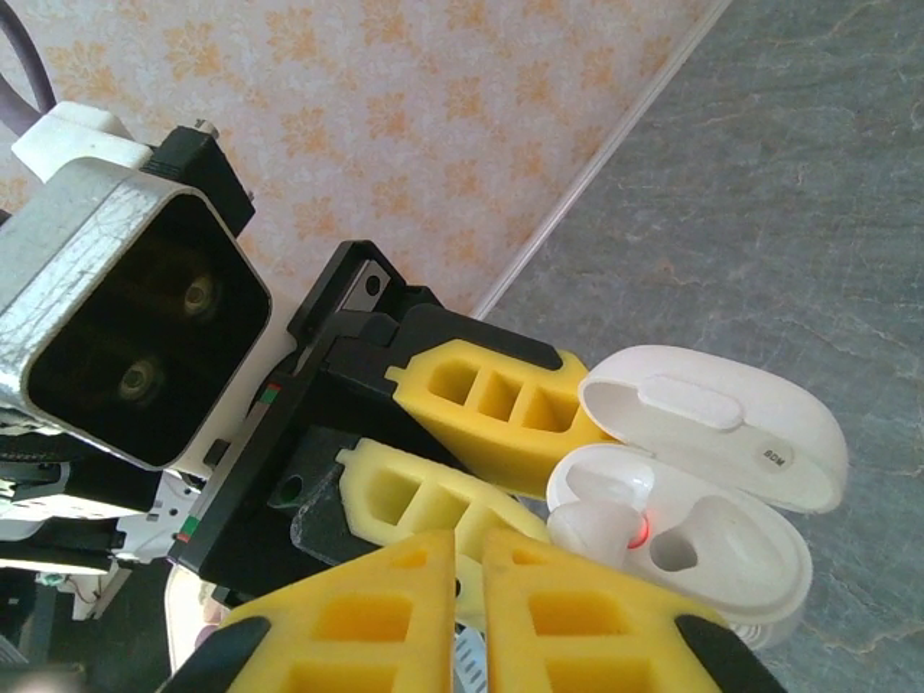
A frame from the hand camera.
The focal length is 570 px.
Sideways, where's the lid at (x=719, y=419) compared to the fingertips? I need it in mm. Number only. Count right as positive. 39
